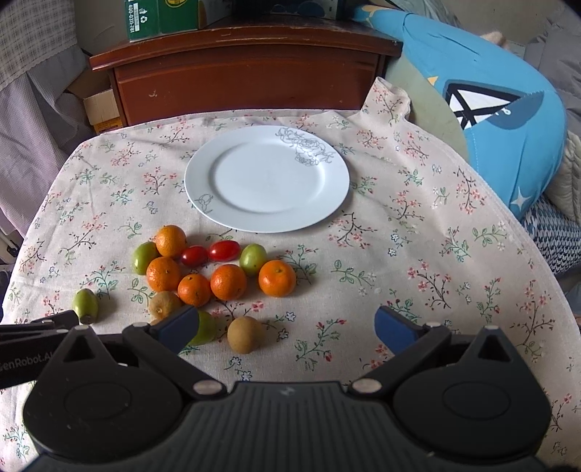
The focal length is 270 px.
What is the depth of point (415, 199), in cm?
33.4
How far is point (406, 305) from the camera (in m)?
0.240
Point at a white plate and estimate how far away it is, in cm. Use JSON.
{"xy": [257, 179], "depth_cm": 32.8}
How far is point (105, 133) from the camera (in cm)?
38.0
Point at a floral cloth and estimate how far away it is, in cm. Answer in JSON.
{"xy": [420, 238], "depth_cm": 28.2}
